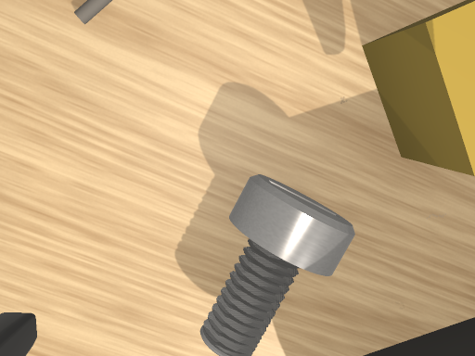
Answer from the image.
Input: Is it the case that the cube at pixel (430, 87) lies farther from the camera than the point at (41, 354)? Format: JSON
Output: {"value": false}
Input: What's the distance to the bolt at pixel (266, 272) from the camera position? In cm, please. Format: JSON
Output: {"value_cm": 13.4}
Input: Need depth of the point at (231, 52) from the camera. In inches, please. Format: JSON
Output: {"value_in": 5.8}
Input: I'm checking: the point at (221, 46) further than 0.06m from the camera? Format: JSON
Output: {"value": true}
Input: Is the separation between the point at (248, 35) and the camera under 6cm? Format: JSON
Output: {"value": false}
